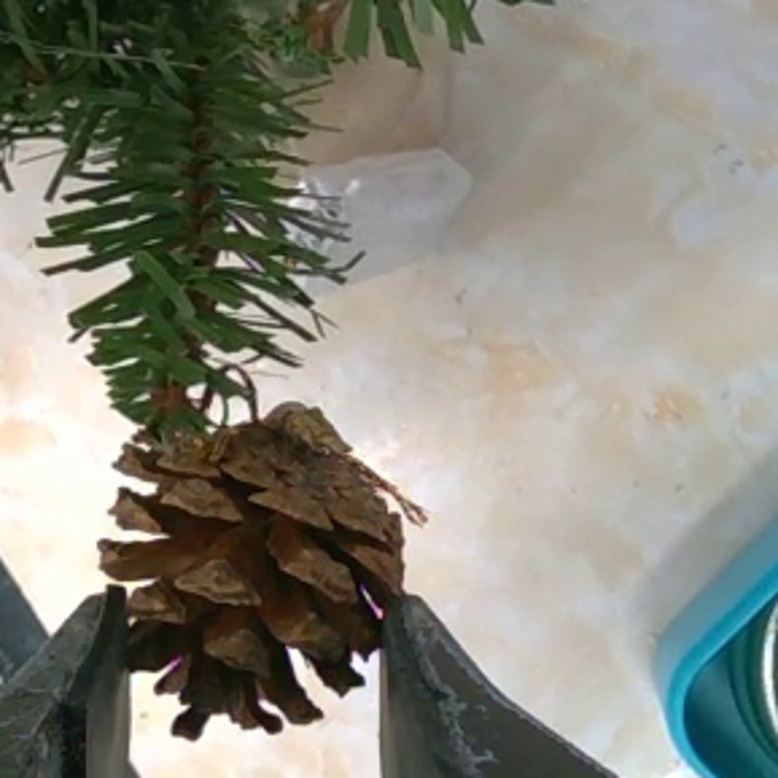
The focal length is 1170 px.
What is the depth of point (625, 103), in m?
0.350
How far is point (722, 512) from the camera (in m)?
0.344
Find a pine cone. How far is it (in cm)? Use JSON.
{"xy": [262, 569], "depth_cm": 13.1}
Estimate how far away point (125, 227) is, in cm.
15.0
